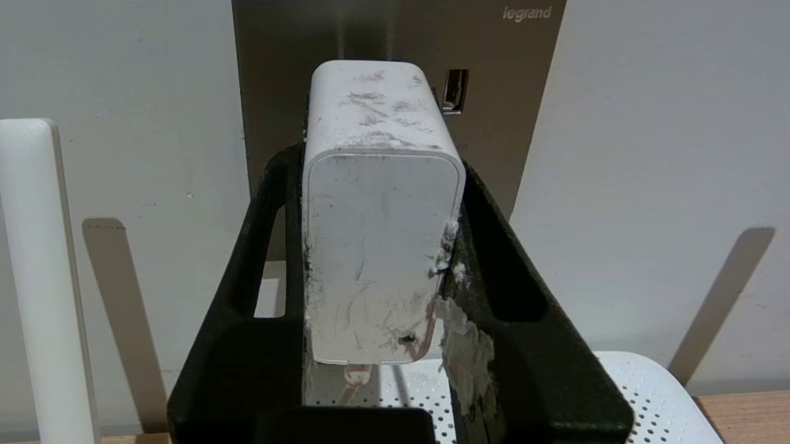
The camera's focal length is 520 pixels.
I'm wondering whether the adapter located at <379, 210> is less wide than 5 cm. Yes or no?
Yes
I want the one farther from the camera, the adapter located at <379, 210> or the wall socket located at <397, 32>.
The wall socket
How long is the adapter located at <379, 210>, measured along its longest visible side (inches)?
Approx. 2.9 in
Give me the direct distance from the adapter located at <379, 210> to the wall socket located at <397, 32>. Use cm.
Approx. 6.1 cm
